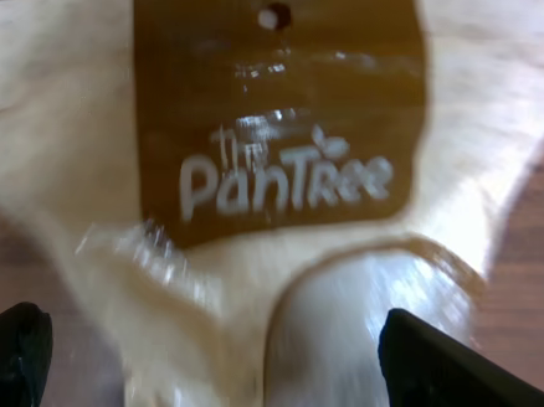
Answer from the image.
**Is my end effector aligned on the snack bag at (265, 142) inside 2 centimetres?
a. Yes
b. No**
b.

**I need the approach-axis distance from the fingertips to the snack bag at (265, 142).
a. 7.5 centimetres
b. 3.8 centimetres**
b.

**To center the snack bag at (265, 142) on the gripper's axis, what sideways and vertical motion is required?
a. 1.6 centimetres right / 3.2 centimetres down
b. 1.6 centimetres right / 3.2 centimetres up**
b.

